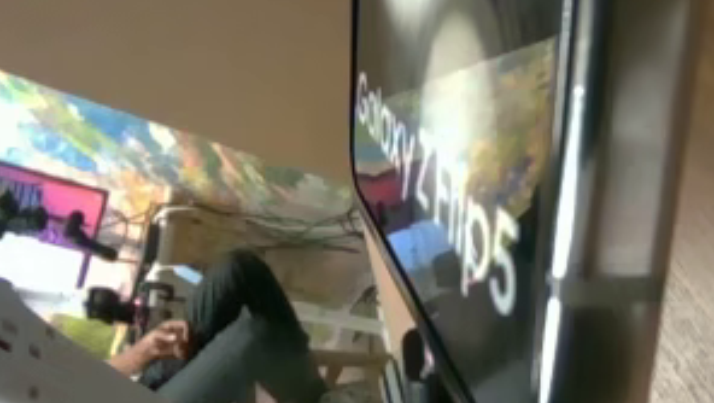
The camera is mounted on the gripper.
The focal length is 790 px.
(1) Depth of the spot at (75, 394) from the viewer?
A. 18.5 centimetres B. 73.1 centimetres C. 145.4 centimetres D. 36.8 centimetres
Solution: D
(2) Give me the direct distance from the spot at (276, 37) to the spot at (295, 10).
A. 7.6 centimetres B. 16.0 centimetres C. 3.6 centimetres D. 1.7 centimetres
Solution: C
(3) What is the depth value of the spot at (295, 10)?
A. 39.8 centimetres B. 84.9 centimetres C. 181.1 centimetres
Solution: B
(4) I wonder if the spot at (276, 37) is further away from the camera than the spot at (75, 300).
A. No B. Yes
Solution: A
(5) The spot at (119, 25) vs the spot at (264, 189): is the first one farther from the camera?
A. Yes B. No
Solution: B
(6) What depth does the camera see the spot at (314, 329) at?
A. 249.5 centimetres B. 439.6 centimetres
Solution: A
